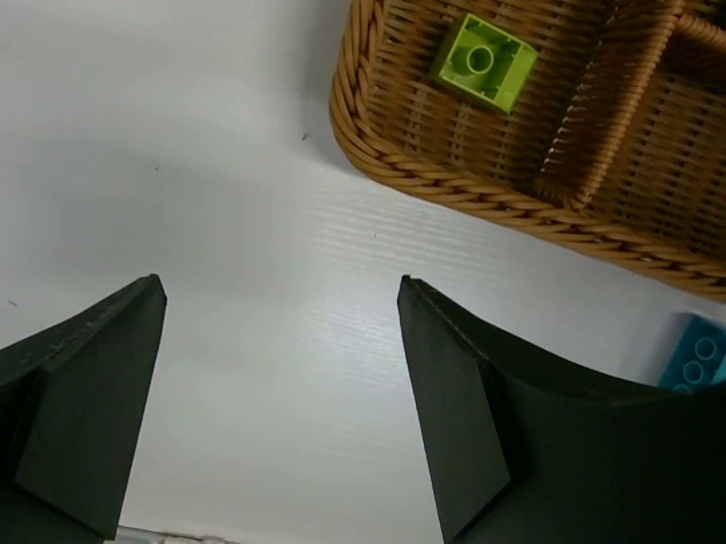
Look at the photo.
How far are the gripper fingertips from the green brick near 480,62? Answer: 16.9 cm.
